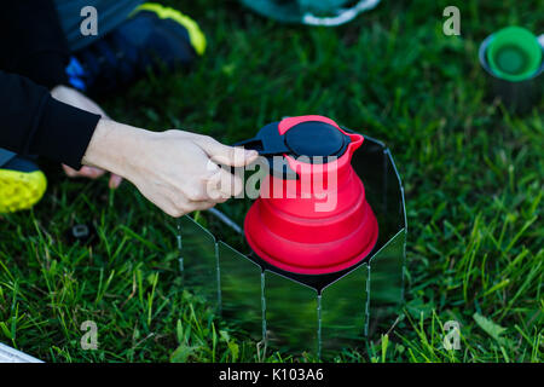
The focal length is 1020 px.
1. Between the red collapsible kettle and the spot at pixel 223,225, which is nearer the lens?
the red collapsible kettle
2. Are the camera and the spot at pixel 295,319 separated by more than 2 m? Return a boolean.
false
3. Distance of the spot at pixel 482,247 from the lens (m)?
1.27 m
